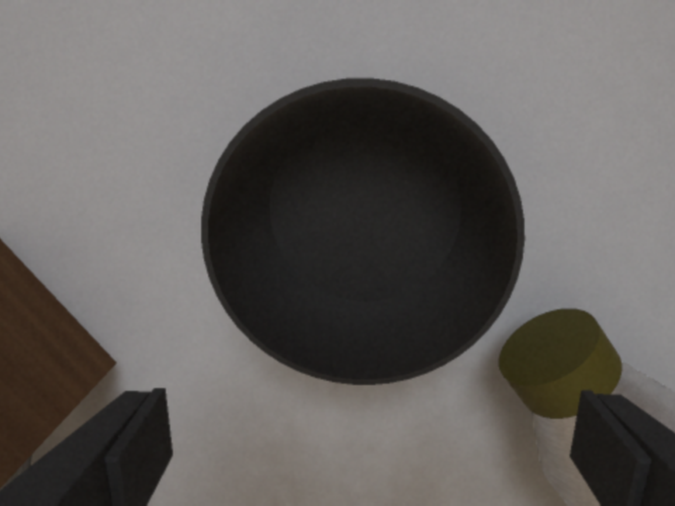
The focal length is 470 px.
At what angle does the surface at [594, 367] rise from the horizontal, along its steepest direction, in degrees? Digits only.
29
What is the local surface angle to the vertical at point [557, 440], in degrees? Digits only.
36
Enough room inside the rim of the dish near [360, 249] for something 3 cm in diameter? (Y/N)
Y
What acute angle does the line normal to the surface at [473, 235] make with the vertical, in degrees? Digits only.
62
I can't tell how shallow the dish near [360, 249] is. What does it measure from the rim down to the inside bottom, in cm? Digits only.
3
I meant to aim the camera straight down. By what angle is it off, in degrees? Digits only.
21
